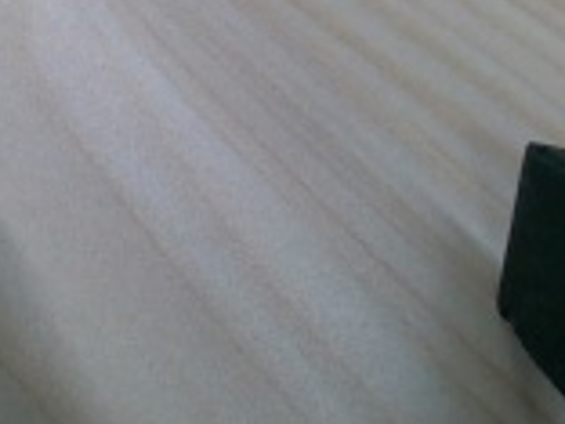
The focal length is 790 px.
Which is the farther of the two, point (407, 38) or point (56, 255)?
point (407, 38)

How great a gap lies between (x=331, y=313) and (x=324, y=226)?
0.012 meters

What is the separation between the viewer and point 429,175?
0.390 feet

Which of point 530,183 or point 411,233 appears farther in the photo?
point 411,233

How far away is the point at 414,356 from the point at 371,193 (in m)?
0.023

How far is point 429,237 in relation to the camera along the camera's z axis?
0.115m

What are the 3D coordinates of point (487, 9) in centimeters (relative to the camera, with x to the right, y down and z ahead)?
(3.2, -3.3, 13.3)

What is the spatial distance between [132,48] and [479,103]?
53 millimetres

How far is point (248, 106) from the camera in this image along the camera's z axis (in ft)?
0.388

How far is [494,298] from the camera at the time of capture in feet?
0.372

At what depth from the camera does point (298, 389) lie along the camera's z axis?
104mm

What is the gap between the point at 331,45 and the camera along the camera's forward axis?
0.125 metres

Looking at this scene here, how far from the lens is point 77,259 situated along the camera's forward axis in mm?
105

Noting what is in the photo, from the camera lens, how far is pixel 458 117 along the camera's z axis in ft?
0.405

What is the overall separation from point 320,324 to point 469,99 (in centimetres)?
4.3

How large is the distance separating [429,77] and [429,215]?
0.90 inches

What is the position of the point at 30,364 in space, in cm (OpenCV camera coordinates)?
(-3.2, 1.9, 9.8)

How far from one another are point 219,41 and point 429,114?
33mm

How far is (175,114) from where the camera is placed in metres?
0.116

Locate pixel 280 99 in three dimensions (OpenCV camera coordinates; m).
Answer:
(-0.001, -0.017, 0.120)
